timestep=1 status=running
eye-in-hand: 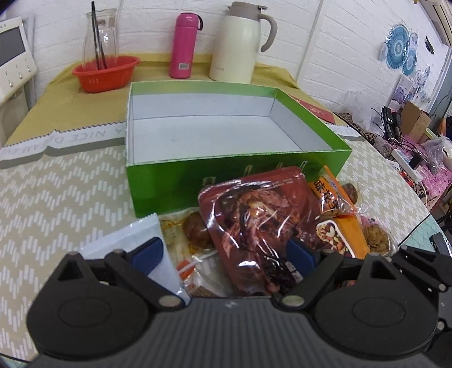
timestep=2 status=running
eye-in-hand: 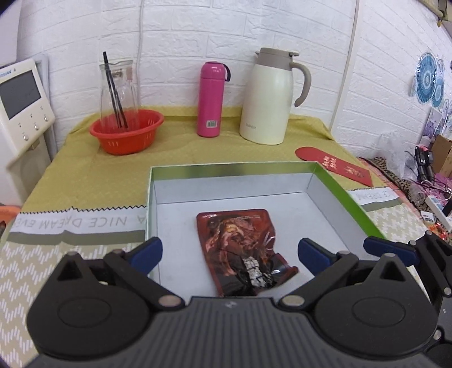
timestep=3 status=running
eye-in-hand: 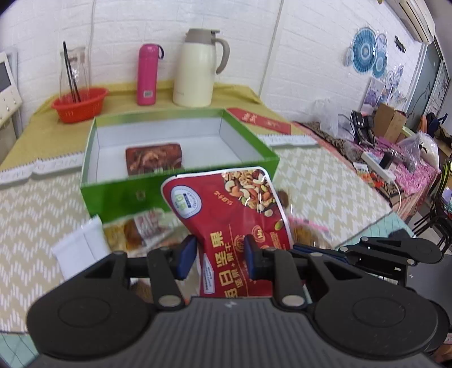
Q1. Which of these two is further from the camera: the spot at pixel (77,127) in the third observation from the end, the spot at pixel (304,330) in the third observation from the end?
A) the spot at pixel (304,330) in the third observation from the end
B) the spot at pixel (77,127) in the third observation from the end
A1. B) the spot at pixel (77,127) in the third observation from the end

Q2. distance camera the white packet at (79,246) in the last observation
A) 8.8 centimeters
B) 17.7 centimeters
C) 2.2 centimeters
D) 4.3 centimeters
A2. B) 17.7 centimeters

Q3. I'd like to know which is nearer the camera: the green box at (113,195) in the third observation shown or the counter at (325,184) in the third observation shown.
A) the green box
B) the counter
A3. A) the green box

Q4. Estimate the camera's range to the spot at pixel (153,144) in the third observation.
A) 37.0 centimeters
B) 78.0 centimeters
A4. A) 37.0 centimeters

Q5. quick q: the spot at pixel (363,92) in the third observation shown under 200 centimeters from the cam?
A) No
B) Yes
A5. B) Yes

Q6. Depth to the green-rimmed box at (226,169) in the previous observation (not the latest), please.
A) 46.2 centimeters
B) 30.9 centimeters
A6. B) 30.9 centimeters

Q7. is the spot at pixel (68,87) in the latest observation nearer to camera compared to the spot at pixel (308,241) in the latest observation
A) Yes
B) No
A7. B) No

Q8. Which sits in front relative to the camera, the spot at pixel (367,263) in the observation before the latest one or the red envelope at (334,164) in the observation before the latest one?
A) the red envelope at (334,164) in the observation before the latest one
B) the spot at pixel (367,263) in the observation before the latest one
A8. B) the spot at pixel (367,263) in the observation before the latest one

